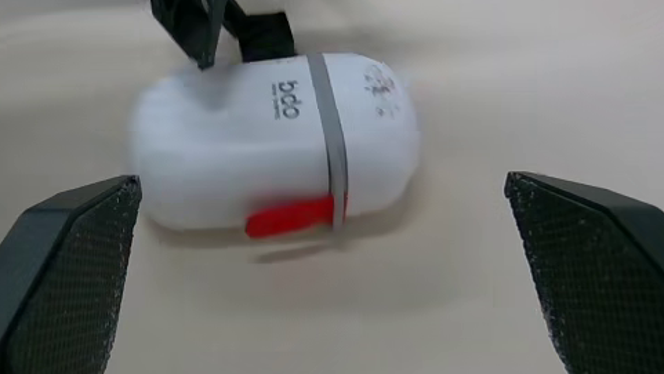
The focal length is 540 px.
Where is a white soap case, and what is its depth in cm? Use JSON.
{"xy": [272, 146], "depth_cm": 19.3}
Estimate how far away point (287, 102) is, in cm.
20.6
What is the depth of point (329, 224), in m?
0.202
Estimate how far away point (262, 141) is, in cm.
19.5
